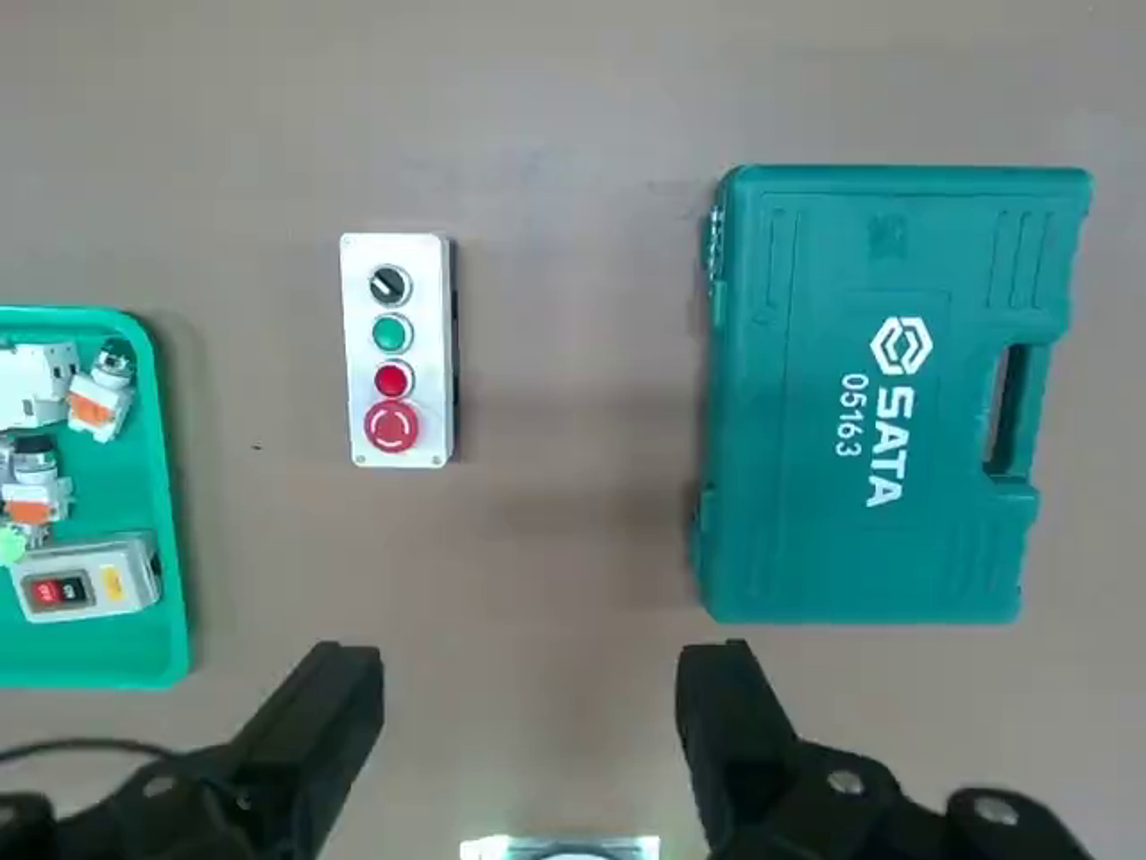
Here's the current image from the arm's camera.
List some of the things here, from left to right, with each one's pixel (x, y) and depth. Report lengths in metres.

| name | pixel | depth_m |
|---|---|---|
| white electrical switch component | [34, 495] | 0.564 |
| white electrical switch component | [101, 398] | 0.548 |
| white electrical switch component | [113, 576] | 0.561 |
| green plastic tray | [120, 484] | 0.590 |
| white electrical switch component | [398, 305] | 0.489 |
| green plastic toolbox | [883, 337] | 0.491 |

